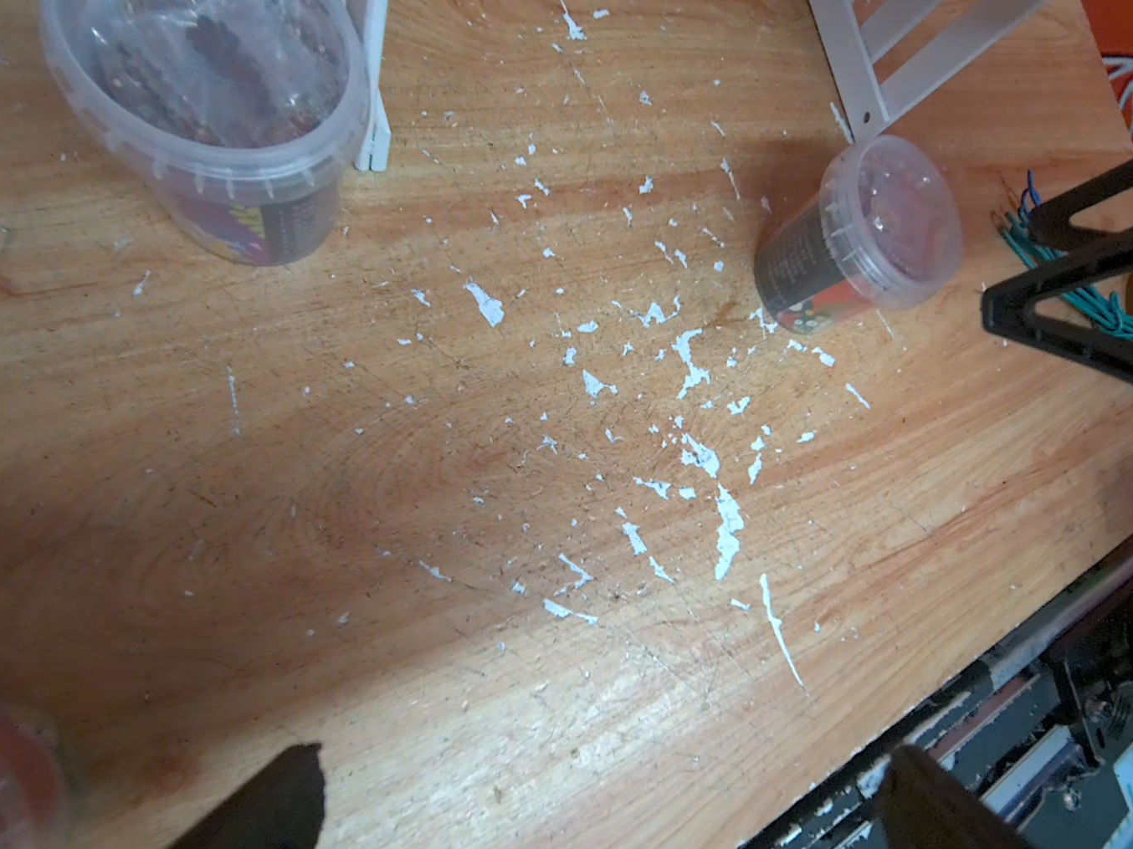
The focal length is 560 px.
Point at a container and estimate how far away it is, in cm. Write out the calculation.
Location: (868, 247)
Opposite edges: (812, 199), (917, 304)
Apparent span = sqrt((917 - 812)^2 + (304 - 199)^2) = 148 px
Physical span: about 6.1 cm
Depth = focal length * physical span / apparent span = 560 * 6.1 / 148 = 23.1 cm
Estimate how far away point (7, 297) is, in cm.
16.4
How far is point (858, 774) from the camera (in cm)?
26.6
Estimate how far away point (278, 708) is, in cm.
17.5
